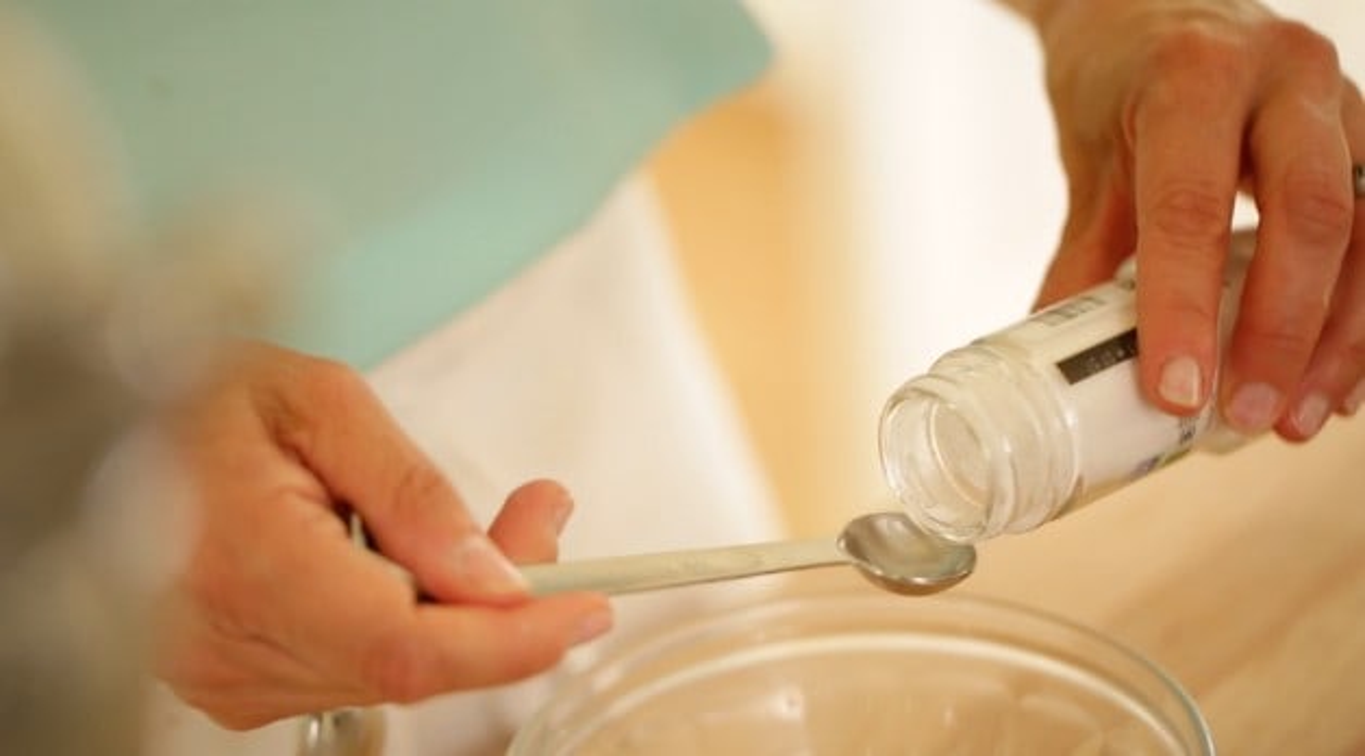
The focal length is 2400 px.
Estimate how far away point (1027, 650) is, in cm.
60.6
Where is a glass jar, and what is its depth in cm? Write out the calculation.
Pixel: (1037, 418)
Edges: (894, 487), (1237, 296)
Span in the image = √((1237 - 894)² + (487 - 296)²) = 393 px
Physical span ≈ 8.6 cm
Distance from the camera = focal length × physical span / span in the image = 2400 × 8.6 / 393 = 52.5 cm
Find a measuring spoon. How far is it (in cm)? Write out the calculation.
Pixel: (853, 548)
Edges: (522, 574), (974, 548)
Span in the image = √((974 - 522)² + (574 - 548)²) = 453 px
Physical span ≈ 11.0 cm
Distance from the camera = focal length × physical span / span in the image = 2400 × 11.0 / 453 = 58.3 cm
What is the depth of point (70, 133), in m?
0.29
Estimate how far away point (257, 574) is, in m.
0.47
